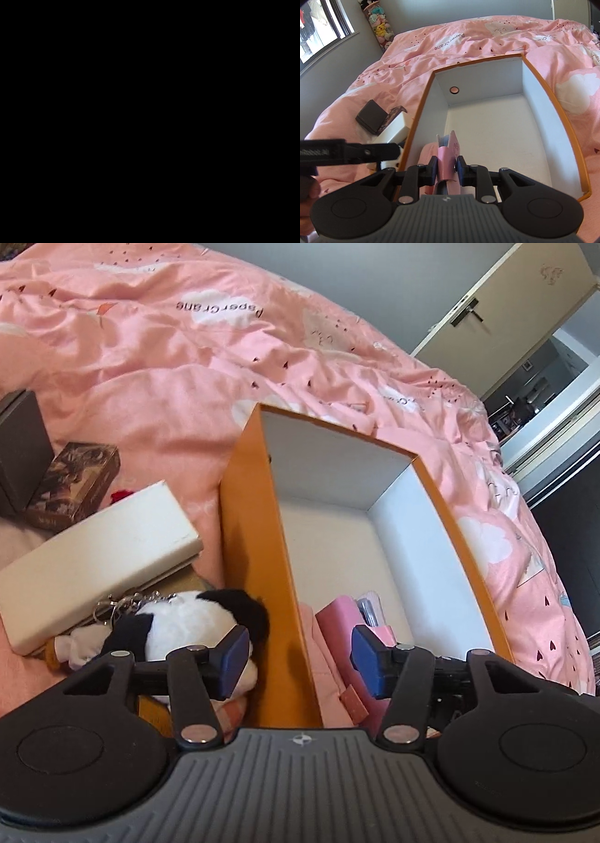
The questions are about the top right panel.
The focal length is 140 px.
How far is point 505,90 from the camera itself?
0.33 meters

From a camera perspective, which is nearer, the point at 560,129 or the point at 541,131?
the point at 560,129

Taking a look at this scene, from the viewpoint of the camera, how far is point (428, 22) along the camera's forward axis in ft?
5.21

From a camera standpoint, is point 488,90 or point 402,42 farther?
point 402,42

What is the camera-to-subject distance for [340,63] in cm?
115.9

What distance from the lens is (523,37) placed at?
1.817 feet

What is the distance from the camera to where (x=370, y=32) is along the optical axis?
1.50 m

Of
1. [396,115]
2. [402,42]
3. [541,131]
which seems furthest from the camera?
[402,42]

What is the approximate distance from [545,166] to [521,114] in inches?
5.31

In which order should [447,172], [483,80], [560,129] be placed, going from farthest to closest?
[483,80] > [560,129] > [447,172]

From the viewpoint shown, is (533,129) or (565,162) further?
(533,129)

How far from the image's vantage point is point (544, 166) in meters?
0.20

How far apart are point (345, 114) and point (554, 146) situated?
0.49 metres

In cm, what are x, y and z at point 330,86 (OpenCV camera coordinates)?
(-126.3, -42.2, 108.1)

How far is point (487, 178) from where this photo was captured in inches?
3.04

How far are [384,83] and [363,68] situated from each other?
4.834 ft

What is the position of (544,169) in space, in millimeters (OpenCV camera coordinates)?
(172, 78, 198)

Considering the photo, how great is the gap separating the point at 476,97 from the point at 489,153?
16.5 centimetres

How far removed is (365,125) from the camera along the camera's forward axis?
0.34 meters

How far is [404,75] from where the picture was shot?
0.51 metres

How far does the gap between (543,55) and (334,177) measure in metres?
0.63

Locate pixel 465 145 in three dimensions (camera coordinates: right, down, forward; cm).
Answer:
(3.9, 4.1, 29.7)

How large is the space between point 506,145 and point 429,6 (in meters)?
2.05
